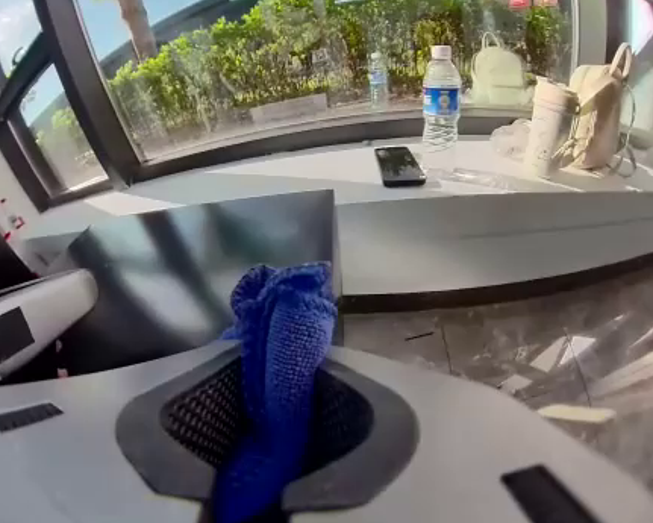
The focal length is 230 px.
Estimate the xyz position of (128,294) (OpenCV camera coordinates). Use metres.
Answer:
(-0.173, 0.036, 0.158)

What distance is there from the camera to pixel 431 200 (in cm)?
38.2

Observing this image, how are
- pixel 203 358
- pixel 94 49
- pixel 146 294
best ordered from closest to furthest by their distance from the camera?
pixel 203 358
pixel 146 294
pixel 94 49

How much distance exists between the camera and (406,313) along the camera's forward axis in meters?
0.67

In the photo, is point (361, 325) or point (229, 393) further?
point (361, 325)

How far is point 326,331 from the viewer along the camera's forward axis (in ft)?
0.27

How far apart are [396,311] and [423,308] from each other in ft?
0.25

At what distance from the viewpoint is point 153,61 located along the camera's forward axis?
420 mm

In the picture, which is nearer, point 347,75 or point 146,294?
point 146,294

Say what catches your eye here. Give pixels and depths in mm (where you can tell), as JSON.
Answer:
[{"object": "phone", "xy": [399, 165], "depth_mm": 442}, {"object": "white window ledge", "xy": [494, 193]}, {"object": "water bottle", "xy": [441, 99]}]

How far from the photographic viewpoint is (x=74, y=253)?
211mm

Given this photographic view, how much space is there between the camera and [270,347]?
76 millimetres

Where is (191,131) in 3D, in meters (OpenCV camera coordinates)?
(-0.447, -0.445, 0.613)

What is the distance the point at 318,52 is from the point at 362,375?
720mm

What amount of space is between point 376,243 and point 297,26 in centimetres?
59.6

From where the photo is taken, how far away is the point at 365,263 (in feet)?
1.64

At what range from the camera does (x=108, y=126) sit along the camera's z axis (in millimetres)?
483

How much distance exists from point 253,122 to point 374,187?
0.48m
